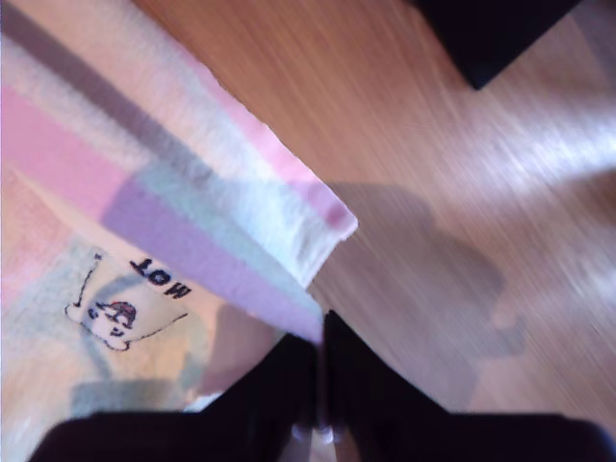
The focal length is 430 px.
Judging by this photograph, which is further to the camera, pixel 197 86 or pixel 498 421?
pixel 197 86

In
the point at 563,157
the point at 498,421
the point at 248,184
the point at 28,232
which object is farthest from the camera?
the point at 563,157

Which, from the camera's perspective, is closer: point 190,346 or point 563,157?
point 190,346

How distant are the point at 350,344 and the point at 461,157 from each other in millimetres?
148

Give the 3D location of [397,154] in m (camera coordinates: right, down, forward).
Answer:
(0.040, -0.038, 0.208)

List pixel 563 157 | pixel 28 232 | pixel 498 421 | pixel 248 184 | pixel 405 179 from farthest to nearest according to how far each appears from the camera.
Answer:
1. pixel 563 157
2. pixel 405 179
3. pixel 248 184
4. pixel 28 232
5. pixel 498 421

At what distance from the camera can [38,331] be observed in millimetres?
150

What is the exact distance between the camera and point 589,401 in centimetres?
25.6

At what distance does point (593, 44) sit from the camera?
0.845 ft

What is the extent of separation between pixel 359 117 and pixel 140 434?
172 millimetres

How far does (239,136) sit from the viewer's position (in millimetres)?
177

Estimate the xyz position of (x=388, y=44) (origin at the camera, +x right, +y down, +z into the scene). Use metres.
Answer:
(0.035, -0.089, 0.206)

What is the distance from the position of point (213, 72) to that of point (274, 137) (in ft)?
0.115

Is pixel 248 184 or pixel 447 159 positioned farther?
pixel 447 159

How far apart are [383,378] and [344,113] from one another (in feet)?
0.450

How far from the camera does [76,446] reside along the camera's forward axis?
0.052 metres

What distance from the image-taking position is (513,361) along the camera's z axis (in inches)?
9.23

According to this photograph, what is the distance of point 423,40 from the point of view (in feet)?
0.699

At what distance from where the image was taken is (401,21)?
20.9 centimetres

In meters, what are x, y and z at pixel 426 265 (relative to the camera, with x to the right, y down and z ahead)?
(0.055, 0.016, 0.214)

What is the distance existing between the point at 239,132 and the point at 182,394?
0.346 feet

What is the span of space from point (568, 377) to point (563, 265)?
6.4 cm

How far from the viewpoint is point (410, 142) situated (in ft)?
0.692
